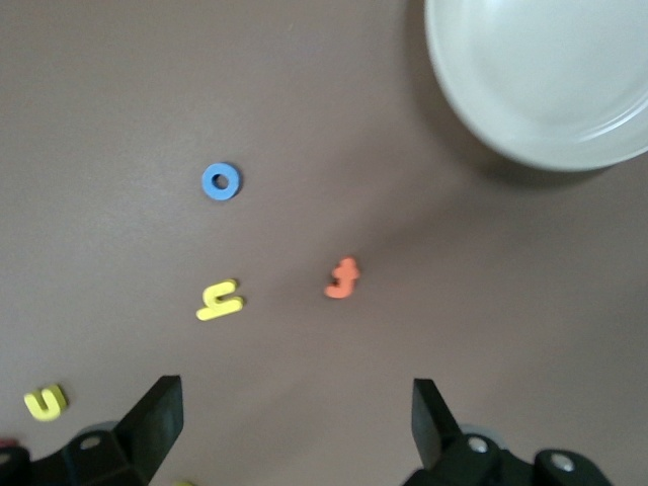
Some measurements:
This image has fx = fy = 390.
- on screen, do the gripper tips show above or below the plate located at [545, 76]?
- Below
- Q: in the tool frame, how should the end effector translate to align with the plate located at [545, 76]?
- Right 6 in, then up 6 in
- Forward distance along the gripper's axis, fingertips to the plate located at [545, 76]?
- 4 in
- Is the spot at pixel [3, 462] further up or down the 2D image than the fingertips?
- Down
